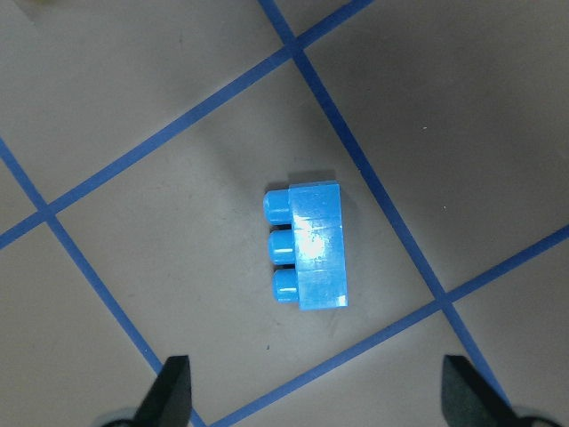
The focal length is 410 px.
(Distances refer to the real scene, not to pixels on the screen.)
distance from point column 58, row 150 to point column 524, row 120 is roughly 32.8 centimetres
Point column 394, row 321 is at a depth of 31.1 centimetres.
The z-distance from the camera to point column 524, row 120 is 28.3 centimetres.
Going straight from point column 394, row 321 to point column 80, row 111 covers 27.4 centimetres.
